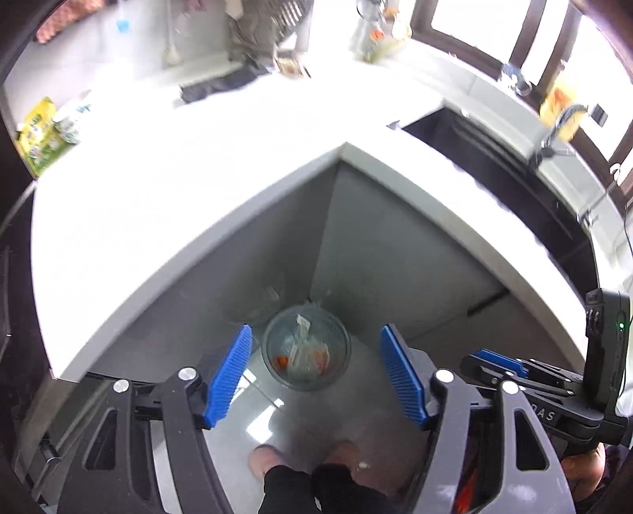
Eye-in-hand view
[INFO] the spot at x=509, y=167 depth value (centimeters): 48.9
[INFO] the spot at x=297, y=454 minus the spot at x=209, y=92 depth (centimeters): 34.9
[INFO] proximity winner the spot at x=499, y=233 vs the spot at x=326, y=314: spot at x=499, y=233
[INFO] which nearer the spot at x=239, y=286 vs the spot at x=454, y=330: spot at x=239, y=286
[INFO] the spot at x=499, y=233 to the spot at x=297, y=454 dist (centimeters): 93.5
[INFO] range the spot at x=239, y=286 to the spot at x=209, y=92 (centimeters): 38.8
